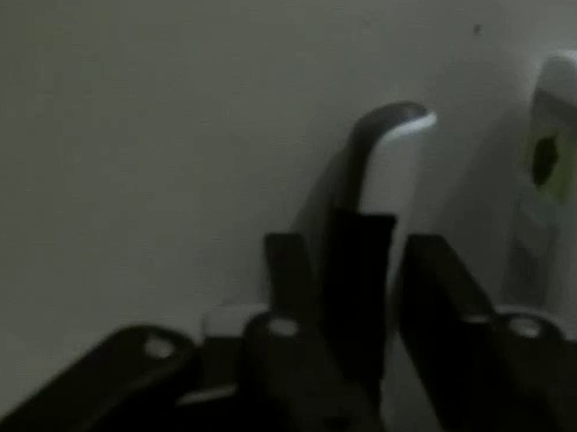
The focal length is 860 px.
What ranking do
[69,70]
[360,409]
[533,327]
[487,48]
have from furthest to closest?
[487,48] > [69,70] > [533,327] > [360,409]

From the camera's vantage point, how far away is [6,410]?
0.182m

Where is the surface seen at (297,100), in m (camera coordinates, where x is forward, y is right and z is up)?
(0.180, 0.002, 0.024)

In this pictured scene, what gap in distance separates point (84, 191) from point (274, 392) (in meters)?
0.085

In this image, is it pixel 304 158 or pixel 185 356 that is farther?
pixel 304 158

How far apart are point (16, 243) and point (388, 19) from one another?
0.090 meters

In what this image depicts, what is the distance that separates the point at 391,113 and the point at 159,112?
4.8 centimetres

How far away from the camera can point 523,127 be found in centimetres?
19.6

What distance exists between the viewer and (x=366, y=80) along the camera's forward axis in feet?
0.601

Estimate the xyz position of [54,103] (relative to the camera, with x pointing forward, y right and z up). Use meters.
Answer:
(0.167, -0.047, 0.023)

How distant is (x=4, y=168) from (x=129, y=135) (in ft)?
0.086

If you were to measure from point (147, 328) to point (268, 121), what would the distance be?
7.1cm

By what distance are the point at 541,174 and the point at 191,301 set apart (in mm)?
77

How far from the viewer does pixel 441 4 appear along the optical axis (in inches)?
7.21

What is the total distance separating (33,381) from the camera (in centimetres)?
18.2

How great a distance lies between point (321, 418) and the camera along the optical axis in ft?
0.324

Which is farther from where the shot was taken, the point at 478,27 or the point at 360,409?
the point at 478,27

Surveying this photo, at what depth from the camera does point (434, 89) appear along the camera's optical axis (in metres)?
0.188

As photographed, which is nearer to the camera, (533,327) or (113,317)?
(533,327)

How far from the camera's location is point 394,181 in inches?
6.90

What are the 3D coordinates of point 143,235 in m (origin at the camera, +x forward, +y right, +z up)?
(0.179, -0.031, -0.004)

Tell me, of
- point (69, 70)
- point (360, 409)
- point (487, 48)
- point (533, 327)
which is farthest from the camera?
point (487, 48)

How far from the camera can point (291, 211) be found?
0.187m
